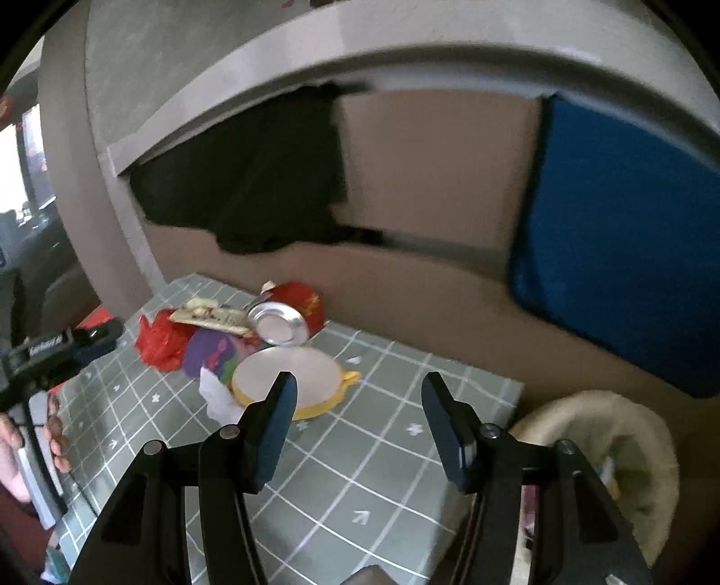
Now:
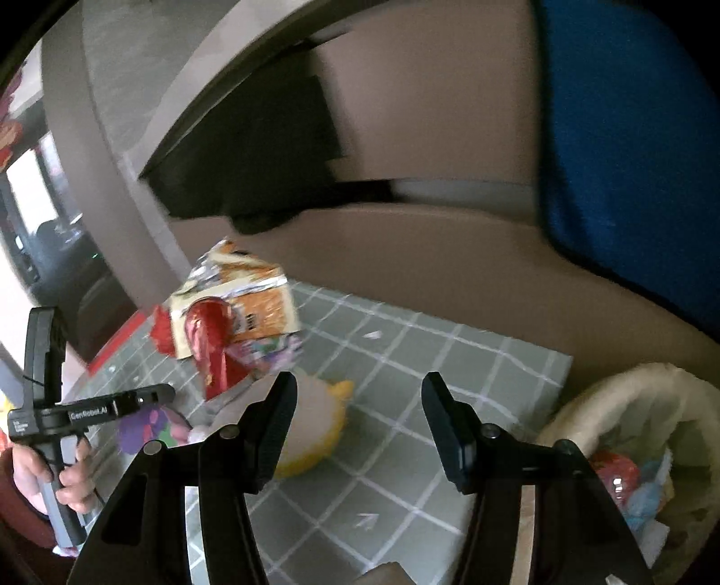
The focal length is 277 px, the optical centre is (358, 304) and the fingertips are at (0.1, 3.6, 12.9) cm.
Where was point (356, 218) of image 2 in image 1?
[346, 256]
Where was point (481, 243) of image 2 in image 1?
[455, 290]
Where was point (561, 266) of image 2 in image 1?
[519, 314]
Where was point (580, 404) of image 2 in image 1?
[530, 421]
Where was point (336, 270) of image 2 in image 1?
[319, 298]
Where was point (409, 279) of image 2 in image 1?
[388, 313]
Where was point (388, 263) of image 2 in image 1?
[371, 298]
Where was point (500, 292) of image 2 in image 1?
[466, 330]
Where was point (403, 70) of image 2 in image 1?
[415, 142]
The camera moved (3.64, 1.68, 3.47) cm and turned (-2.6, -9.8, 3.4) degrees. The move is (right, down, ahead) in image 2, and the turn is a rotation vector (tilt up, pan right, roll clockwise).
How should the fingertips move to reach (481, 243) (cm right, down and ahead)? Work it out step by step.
Match in image 1: (455, 290)
Lens distortion: too large to triangulate
Depth by eye ≈ 19.2 cm
Right of the camera ≈ 9.4 cm
Down from the camera ≈ -4.6 cm
From the fingertips = (right, down, depth) - fingertips = (9.4, -4.6, 19.2) - (0.1, 3.6, 12.9) = (9.3, -8.2, 6.3) cm
Between the fingers? no
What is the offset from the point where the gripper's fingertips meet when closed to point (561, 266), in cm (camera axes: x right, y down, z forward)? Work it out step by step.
Match in image 1: (519, 314)
Lens distortion: too large to triangulate
Depth by eye ≈ 15.8 cm
Right of the camera ≈ 14.5 cm
Down from the camera ≈ -2.7 cm
From the fingertips = (right, down, depth) - fingertips = (14.5, -2.7, 15.8) - (0.1, 3.6, 12.9) = (14.4, -6.3, 2.9) cm
Between the fingers? no
